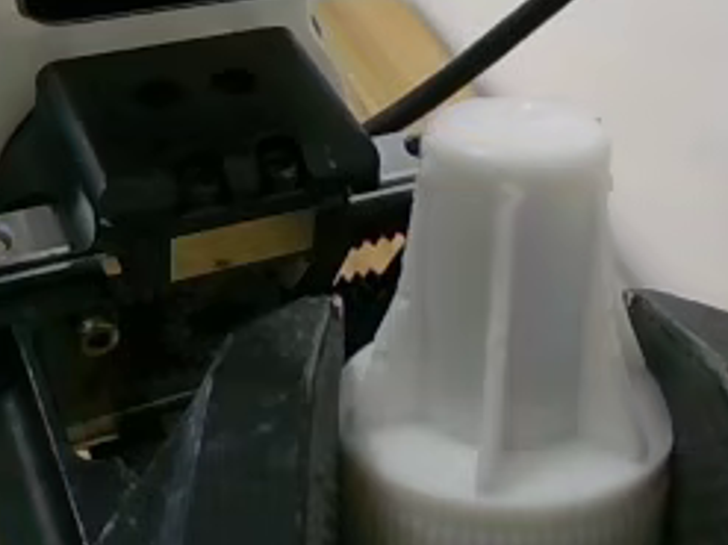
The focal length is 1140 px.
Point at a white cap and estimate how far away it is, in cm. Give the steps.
Location: (502, 463)
Opposite edges: (343, 409), (649, 409)
Span in the image = 649 - 343 = 306 px
Real span: about 2.3 cm
Distance from the camera = focal length * real span / span in the image = 1140 * 2.3 / 306 = 8.6 cm
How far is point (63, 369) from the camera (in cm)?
13.9
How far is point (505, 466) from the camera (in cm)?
8.0
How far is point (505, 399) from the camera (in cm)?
7.9
